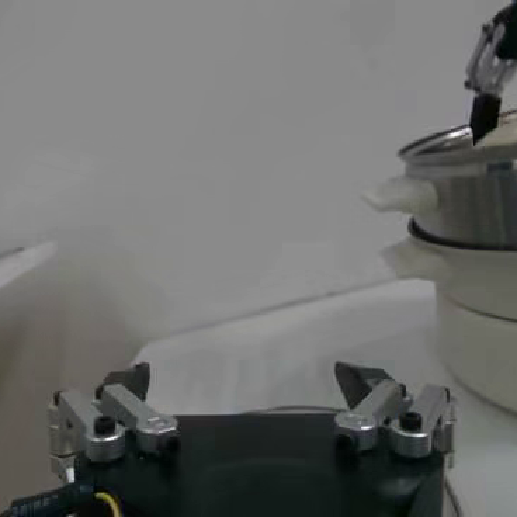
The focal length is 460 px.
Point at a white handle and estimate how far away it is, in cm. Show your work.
Location: (403, 194)
Edges: (363, 195), (437, 195)
Apparent span = 437 − 363 = 74 px
True span ≈ 6.1 cm
Distance from the camera = focal length × true span / apparent span = 460 × 6.1 / 74 = 37.9 cm
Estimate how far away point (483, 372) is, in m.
0.367
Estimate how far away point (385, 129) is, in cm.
67.3
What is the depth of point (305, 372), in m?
0.527
